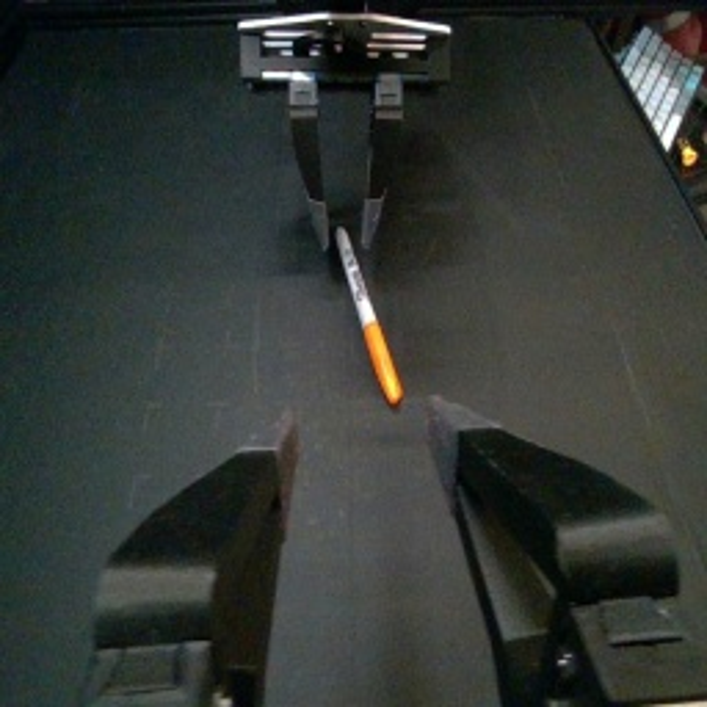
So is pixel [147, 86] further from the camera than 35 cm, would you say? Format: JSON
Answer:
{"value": true}
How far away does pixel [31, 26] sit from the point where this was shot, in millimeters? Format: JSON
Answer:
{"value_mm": 508}
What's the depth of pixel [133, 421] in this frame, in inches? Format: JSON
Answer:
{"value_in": 11.3}
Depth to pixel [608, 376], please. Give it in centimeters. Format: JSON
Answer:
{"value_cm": 30.5}
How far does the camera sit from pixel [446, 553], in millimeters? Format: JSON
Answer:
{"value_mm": 252}
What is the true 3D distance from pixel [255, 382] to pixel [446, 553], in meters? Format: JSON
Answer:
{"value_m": 0.150}
